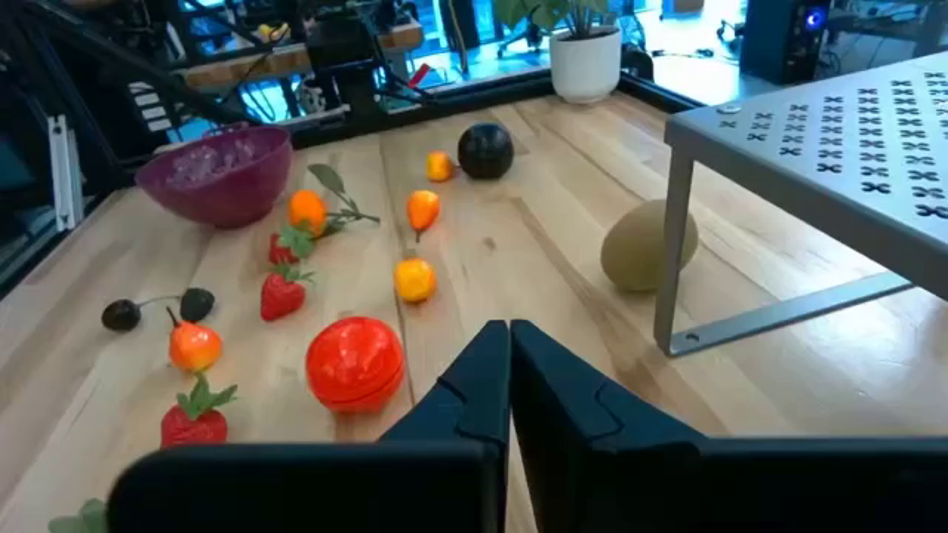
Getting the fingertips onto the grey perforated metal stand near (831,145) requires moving 11.2 centimetres to the right, 3.6 centimetres up and 7.1 centimetres forward.
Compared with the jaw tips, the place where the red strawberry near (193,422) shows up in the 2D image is lower.
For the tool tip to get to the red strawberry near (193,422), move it 15.5 centimetres to the left, 10.9 centimetres down and 10.8 centimetres forward.
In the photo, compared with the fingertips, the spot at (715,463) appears lower.
